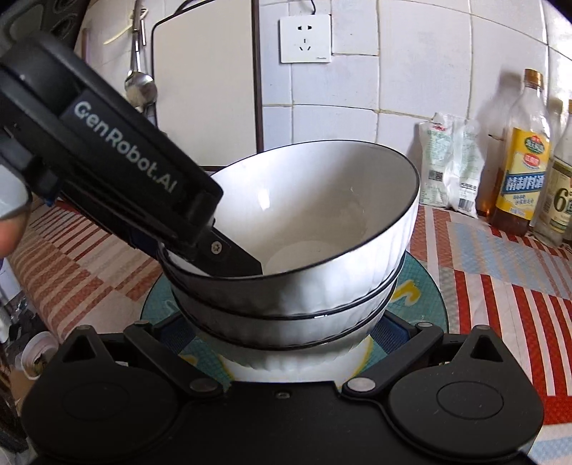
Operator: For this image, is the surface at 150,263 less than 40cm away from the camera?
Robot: yes
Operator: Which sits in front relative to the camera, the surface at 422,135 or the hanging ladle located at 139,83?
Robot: the surface at 422,135
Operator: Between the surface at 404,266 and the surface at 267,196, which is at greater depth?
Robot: the surface at 404,266
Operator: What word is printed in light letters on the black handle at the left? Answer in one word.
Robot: ergonomic
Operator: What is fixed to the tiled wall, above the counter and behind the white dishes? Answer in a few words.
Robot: a white electrical outlet
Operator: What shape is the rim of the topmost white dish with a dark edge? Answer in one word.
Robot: round
